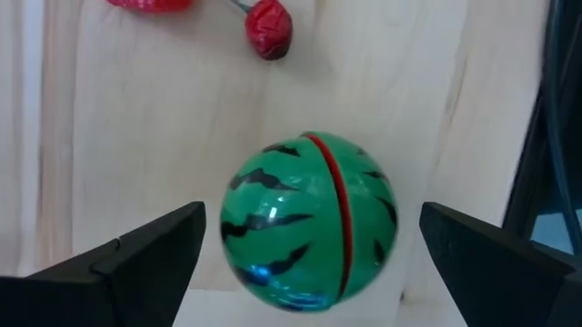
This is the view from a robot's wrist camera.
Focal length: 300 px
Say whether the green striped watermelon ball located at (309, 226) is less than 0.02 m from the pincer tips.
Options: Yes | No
No

